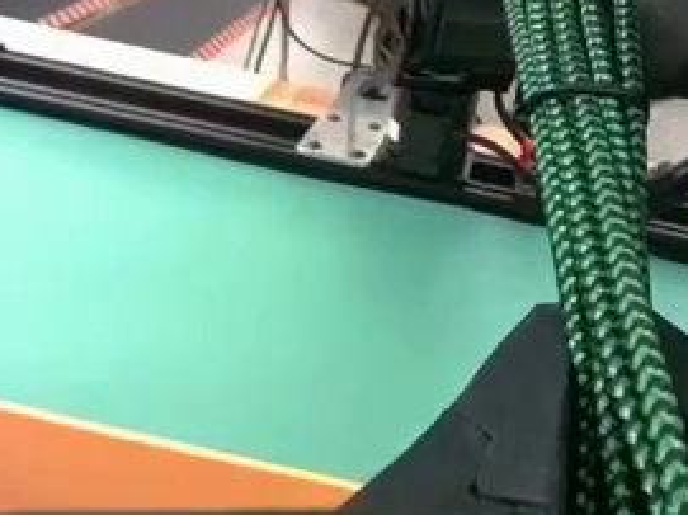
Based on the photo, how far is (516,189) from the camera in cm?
55.1

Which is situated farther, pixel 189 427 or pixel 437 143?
pixel 437 143

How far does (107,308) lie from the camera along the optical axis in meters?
0.43

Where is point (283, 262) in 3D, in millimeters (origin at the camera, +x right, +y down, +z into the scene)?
(-32, 2, 481)

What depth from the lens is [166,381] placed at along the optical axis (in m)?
0.39

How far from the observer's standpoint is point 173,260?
471mm

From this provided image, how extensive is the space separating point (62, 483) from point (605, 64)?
0.727 feet

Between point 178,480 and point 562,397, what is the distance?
0.649ft

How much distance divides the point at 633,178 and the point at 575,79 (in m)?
0.01

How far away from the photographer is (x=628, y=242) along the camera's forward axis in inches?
3.43

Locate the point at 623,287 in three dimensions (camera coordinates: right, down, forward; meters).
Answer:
(0.030, 0.003, 0.084)

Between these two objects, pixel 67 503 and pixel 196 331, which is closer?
pixel 67 503

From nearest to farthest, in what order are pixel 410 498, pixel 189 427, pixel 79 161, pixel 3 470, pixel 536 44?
pixel 410 498
pixel 536 44
pixel 3 470
pixel 189 427
pixel 79 161

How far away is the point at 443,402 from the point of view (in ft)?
1.31

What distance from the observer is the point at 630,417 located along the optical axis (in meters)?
0.08

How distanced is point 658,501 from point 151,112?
1.788 ft

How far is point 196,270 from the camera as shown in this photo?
465mm
